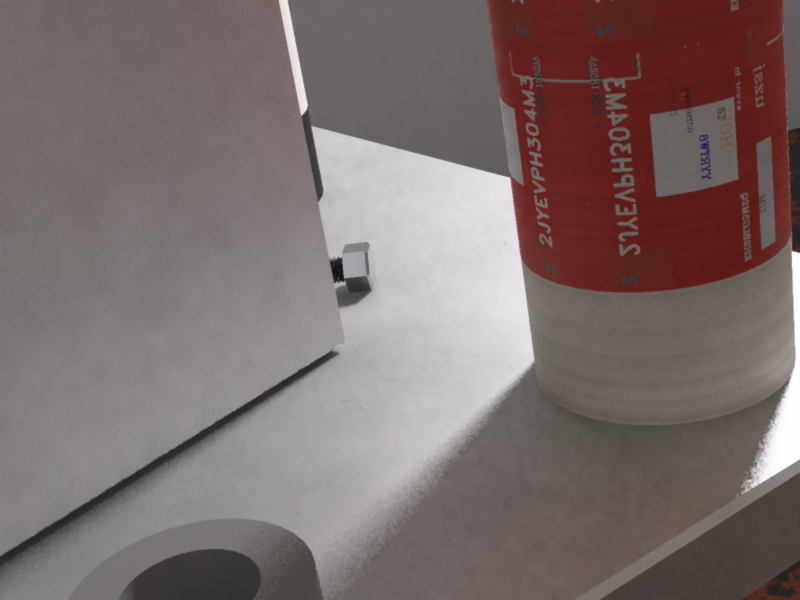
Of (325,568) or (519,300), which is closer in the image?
(325,568)

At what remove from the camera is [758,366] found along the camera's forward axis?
347 millimetres

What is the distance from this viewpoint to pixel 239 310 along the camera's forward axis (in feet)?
1.264

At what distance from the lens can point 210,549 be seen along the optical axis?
11.52 inches

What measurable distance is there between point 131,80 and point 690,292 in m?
0.159

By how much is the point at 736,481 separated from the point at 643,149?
0.281 ft

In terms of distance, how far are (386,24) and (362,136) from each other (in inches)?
10.46

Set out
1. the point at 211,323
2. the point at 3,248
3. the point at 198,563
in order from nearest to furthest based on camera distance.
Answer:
1. the point at 198,563
2. the point at 3,248
3. the point at 211,323

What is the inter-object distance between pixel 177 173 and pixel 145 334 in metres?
0.046

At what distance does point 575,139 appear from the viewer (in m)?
0.322

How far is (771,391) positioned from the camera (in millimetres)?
353

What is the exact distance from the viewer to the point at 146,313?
359 millimetres

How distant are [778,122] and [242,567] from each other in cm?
17.6

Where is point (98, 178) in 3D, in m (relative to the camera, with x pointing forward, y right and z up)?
(0.340, -0.080, 0.032)

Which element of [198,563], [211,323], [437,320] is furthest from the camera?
[437,320]

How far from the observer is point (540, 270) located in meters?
0.351

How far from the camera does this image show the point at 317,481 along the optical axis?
1.146ft

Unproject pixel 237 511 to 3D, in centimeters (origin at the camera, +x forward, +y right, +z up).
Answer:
(34.2, -4.3, -5.7)

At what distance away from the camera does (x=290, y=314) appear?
1.318 feet

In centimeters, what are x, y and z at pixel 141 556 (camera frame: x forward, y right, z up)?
(29.4, -6.0, -5.9)

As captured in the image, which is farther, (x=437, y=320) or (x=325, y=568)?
(x=437, y=320)

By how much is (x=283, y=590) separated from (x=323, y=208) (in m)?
0.303

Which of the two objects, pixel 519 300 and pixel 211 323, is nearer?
pixel 211 323
